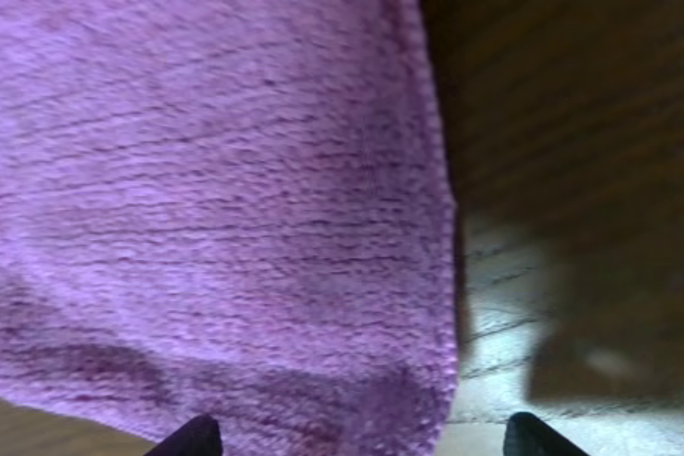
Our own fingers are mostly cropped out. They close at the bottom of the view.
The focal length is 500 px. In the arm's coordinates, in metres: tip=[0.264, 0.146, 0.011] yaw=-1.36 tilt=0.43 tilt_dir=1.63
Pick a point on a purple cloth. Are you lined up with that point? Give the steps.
Purple cloth: pixel (164, 204)
Where the gripper would land: (392, 399)
Gap right in the image ~ -0.061 m
Gap up in the image ~ 0.038 m
Image right, in the arm's axes = (cos(yaw), sin(yaw)) = (cos(-1.36), sin(-1.36)) = (0.209, -0.978)
Image up, in the arm's axes = (-sin(yaw), cos(yaw)) = (0.978, 0.209)
Move = gap right * image right + gap up * image up = -0.061 * (0.209, -0.978) + 0.038 * (0.978, 0.209) = (0.024, 0.068) m
Target = tip + move = (0.264, 0.146) + (0.024, 0.068) = (0.288, 0.214) m
Length of the move = sqrt(0.024**2 + 0.068**2) = 0.072 m
Lined up (within 0.02 m)? 0.072 >= 0.02, so no
